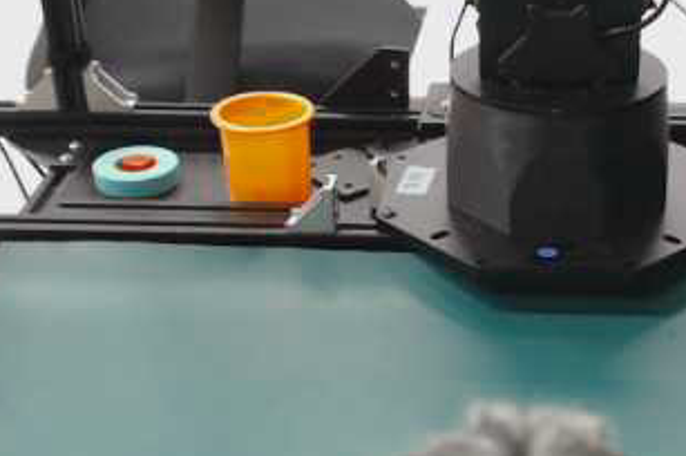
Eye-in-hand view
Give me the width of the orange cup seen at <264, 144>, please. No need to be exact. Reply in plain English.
2 inches wide.
